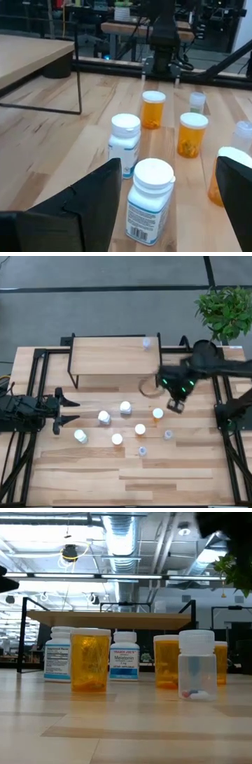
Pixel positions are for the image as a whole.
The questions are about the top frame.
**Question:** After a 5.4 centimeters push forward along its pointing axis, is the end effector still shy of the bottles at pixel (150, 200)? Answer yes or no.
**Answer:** yes

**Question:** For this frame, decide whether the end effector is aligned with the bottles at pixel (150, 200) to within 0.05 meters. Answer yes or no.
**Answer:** no

